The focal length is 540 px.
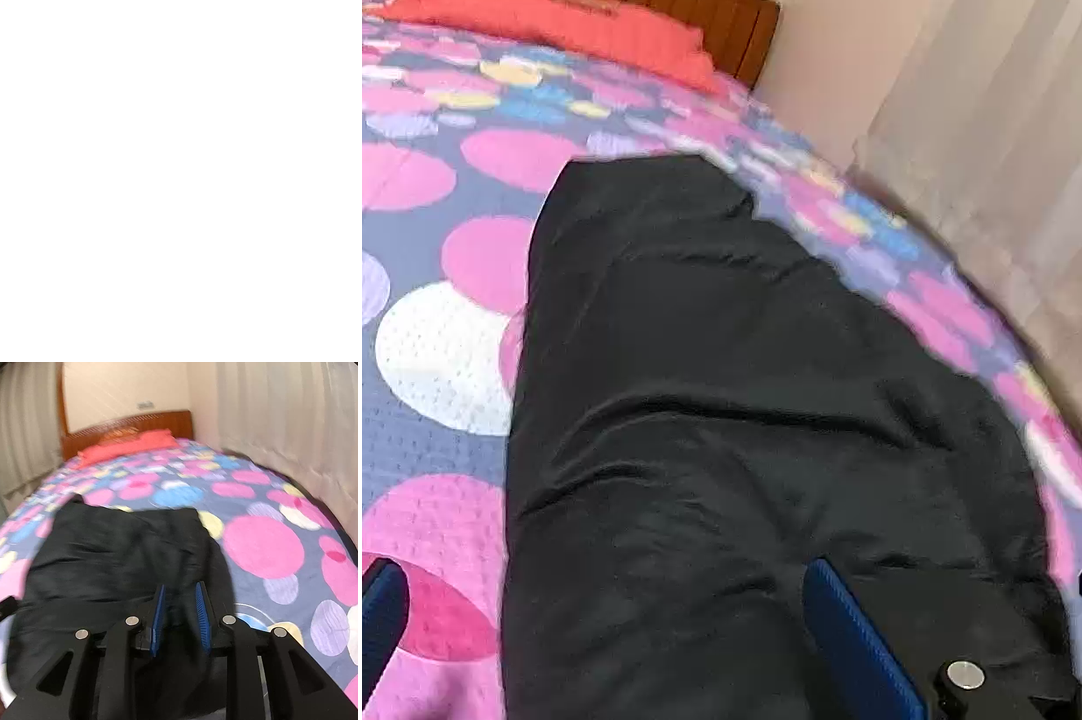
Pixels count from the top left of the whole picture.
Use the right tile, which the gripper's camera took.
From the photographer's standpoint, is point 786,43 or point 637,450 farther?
point 786,43

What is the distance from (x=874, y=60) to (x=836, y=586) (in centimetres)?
135.7

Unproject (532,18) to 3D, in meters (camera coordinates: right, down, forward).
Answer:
(-0.403, -0.848, 1.065)

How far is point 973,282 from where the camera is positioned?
0.809 m

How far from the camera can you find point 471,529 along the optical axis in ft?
0.585

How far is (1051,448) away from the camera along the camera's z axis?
53.2 centimetres

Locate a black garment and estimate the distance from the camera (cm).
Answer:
(739, 424), 16.6 cm

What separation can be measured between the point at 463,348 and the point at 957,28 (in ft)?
3.484

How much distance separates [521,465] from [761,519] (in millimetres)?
82

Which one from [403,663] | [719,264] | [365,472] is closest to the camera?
[403,663]

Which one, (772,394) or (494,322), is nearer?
(772,394)

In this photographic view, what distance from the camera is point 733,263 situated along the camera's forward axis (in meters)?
0.223

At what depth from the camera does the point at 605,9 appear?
3.835 ft

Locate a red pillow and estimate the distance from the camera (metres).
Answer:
[555,13], 1.099 metres

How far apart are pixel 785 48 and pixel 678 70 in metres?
0.560

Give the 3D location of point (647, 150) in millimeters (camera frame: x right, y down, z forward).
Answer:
(-83, -261, 631)

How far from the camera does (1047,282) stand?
27.60 inches

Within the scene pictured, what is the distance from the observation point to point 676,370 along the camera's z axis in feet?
0.561

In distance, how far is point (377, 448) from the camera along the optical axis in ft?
0.595
